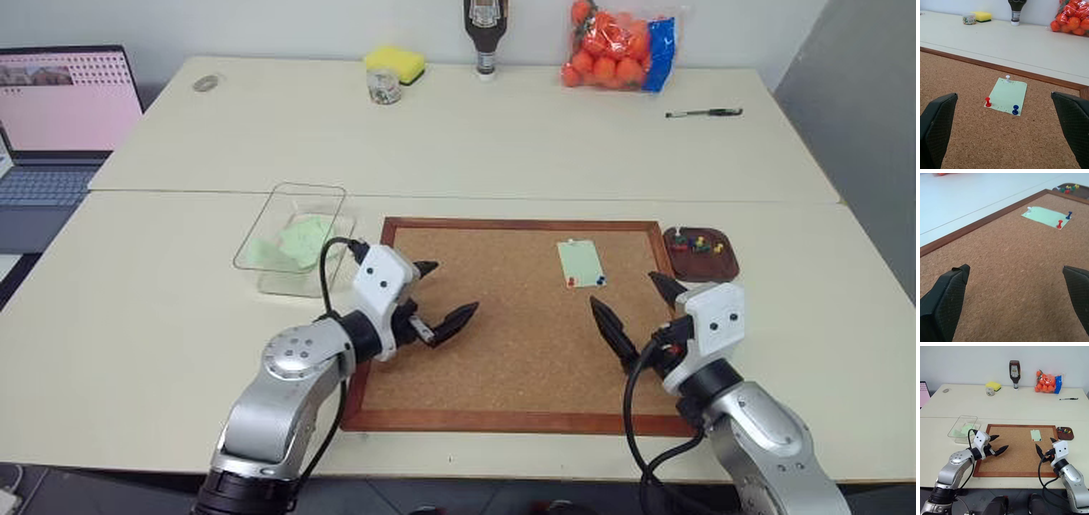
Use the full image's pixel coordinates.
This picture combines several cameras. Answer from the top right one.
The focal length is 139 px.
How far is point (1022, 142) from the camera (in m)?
0.147
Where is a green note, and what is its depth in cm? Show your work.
Position in the image: (1009, 95)
Endpoints: (992, 90), (1024, 98)
Size in the image = sqrt((1024 - 992)^2 + (98 - 90)^2) = 33 px
Real size ≈ 5.0 cm
Depth = focal length * real size / size in the image = 139 * 5.0 / 33 = 21.1 cm
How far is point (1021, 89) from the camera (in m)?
0.222
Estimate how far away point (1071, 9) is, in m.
0.483
